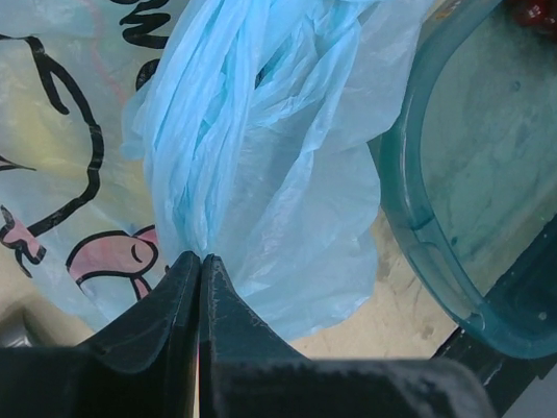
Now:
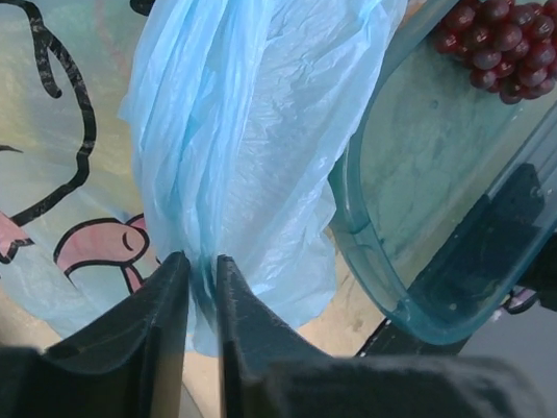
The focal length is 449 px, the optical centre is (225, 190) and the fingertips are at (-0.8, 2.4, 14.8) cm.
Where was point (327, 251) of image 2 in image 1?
[361, 252]
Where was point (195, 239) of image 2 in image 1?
[203, 238]
